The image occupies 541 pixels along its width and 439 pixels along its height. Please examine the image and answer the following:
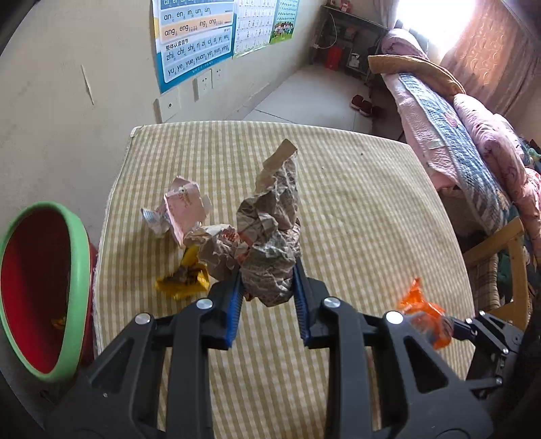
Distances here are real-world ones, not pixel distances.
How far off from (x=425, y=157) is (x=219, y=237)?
0.553 metres

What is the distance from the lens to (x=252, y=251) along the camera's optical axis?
0.327 ft

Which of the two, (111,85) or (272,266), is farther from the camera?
(111,85)

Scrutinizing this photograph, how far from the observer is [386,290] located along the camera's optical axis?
20.1 centimetres

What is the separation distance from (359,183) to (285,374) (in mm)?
260

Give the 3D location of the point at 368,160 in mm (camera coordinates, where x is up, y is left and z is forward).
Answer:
(87, -165, 313)

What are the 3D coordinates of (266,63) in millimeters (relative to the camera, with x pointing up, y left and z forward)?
(843, 14, 959)

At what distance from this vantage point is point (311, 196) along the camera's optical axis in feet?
0.833

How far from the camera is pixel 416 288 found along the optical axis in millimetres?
189

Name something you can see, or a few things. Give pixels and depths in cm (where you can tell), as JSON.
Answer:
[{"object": "checked table", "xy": [355, 209], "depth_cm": 25.4}, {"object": "crumpled brown paper wad", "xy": [271, 236], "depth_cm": 10.4}, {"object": "wooden chair", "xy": [518, 270]}, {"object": "yellow wrapper", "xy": [184, 279], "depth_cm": 15.4}, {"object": "pink wrapper", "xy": [183, 211], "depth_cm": 18.2}]

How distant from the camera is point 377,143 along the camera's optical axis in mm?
347

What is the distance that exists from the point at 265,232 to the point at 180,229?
10.8 cm

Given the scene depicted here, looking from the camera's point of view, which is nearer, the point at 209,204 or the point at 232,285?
the point at 232,285

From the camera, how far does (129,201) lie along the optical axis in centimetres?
21.2

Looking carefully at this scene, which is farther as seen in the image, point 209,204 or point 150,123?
point 150,123

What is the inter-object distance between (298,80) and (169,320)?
1.795 metres

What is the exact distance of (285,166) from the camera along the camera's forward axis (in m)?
0.113

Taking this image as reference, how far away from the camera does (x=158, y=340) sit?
0.199 feet
